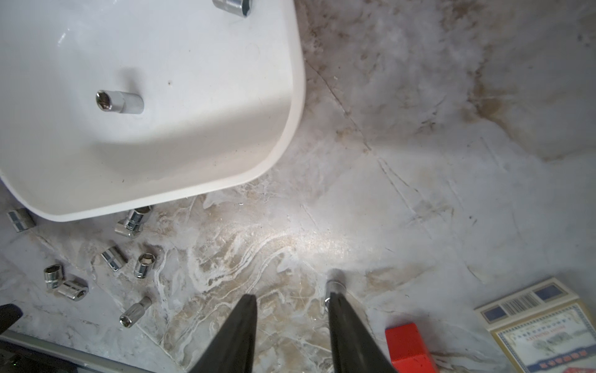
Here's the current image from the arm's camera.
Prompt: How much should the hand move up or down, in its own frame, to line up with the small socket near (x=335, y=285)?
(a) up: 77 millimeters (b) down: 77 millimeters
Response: b

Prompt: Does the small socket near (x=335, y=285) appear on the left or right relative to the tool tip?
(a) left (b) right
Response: b

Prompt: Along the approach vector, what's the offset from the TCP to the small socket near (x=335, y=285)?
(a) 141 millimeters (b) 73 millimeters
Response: b

